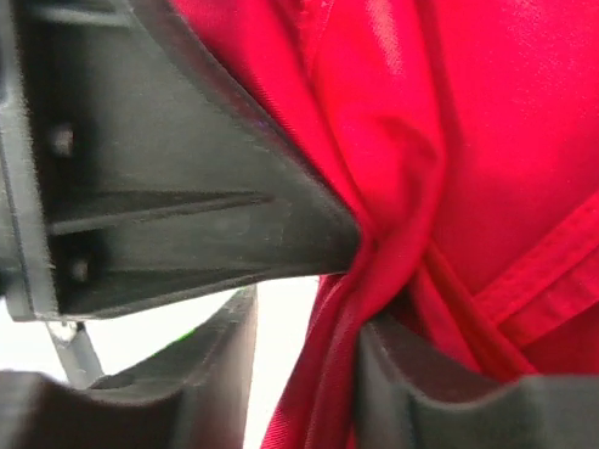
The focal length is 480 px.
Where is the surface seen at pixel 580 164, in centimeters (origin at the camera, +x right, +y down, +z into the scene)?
(5.9, -1.2, 9.9)

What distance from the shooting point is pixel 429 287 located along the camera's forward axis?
11.5cm

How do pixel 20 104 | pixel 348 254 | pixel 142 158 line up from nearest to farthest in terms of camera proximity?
pixel 20 104 < pixel 142 158 < pixel 348 254

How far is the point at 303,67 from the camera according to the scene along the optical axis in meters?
0.122

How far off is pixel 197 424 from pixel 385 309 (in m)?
0.058

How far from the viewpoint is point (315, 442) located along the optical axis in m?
0.114

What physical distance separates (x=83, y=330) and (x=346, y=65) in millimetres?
328

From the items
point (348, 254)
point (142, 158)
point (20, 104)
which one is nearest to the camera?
point (20, 104)

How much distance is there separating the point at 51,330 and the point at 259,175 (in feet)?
1.253

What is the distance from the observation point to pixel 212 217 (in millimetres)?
114

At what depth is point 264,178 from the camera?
0.112 meters

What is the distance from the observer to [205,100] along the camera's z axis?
0.326ft

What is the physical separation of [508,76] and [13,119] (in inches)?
3.76

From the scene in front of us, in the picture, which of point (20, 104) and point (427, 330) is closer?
point (20, 104)

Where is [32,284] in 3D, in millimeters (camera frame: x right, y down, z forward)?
(-54, 12, 96)

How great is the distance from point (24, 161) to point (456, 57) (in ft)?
0.297

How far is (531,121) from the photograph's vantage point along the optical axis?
10.1 cm

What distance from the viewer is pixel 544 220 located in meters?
0.104

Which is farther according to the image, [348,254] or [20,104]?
[348,254]

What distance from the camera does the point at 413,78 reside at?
10.9 centimetres

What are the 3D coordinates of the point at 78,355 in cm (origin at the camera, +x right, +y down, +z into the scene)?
(-17.9, 10.6, 38.4)

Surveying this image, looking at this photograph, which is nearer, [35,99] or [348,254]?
[35,99]

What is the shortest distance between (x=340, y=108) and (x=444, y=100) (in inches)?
0.97
